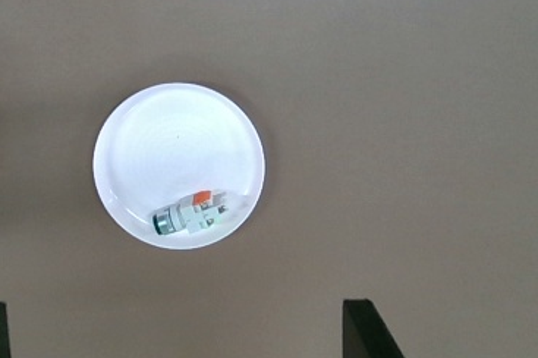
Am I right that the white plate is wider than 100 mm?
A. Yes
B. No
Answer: A
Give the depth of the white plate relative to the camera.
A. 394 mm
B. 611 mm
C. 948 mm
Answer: B
